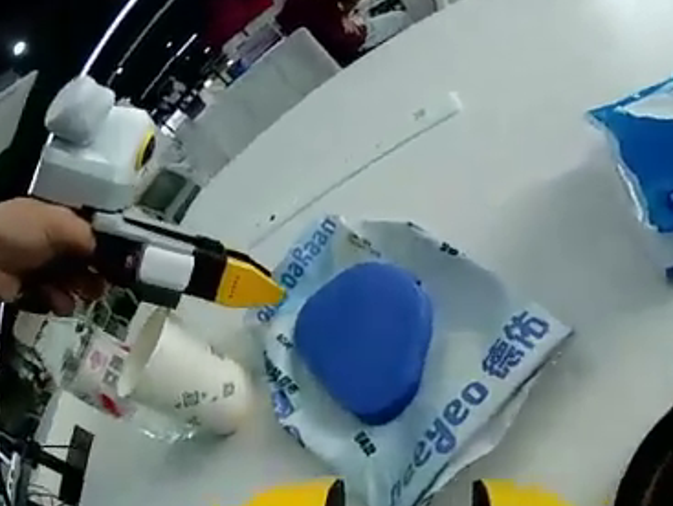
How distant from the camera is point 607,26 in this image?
0.28 m

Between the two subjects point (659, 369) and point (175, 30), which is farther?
point (175, 30)

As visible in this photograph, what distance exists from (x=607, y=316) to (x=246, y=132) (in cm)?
129.0

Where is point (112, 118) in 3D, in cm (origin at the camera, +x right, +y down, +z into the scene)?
(-13.4, -8.3, 19.2)

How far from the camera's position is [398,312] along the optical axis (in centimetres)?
18.9

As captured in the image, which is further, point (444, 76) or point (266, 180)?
point (266, 180)

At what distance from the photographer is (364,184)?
1.157 ft

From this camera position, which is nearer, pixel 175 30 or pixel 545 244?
pixel 545 244

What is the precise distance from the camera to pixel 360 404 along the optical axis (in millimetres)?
173

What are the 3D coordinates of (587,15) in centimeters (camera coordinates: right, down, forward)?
(26.8, -29.4, 31.8)

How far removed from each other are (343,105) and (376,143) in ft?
0.87

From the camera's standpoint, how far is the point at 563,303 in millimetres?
145

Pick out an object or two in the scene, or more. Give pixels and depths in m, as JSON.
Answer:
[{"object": "plastic bottle", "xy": [90, 367], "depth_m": 0.236}, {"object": "long white power strip", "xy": [367, 140], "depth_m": 0.426}]

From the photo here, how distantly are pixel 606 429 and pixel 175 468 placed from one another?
326 millimetres

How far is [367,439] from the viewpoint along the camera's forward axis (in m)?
0.16

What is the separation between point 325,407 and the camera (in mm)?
195

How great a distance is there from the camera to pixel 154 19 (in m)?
3.94

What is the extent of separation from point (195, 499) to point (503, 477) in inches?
9.14
